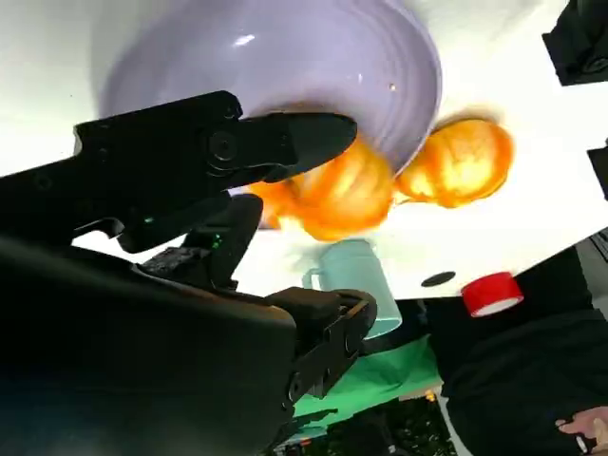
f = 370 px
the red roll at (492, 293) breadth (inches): 3.8
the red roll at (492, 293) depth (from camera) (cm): 64.9
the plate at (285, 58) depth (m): 0.202
